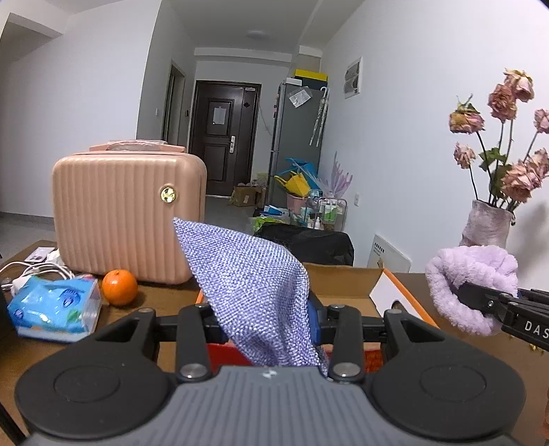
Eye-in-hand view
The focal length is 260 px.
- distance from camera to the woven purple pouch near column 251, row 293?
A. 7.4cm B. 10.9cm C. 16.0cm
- B.
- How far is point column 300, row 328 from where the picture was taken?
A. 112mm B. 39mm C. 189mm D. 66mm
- A.
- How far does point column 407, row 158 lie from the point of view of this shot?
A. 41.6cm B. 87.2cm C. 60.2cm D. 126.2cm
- D.
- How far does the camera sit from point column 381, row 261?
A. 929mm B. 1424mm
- B.
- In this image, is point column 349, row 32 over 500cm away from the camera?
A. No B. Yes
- A.
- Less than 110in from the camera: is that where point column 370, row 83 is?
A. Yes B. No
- A.
